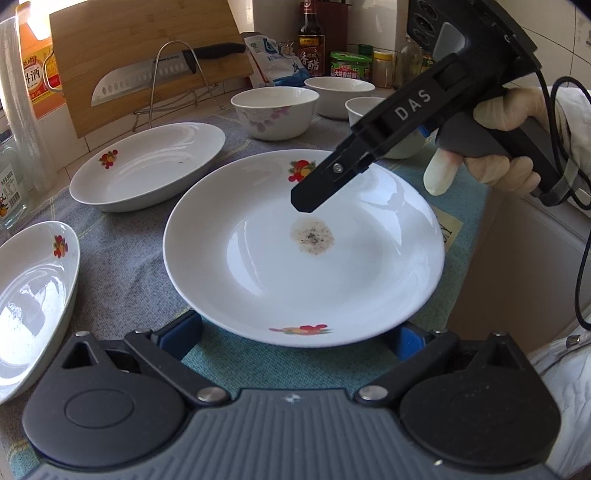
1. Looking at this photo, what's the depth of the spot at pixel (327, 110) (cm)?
36.0 cm.
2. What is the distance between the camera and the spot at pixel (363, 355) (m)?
0.131 m.
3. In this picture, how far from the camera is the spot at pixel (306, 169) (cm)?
22.4 cm.
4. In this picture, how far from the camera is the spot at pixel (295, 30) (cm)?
56.1 cm.
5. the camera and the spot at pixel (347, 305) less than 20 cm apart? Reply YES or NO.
YES.
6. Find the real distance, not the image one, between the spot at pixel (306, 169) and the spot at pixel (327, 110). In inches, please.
7.6 in.
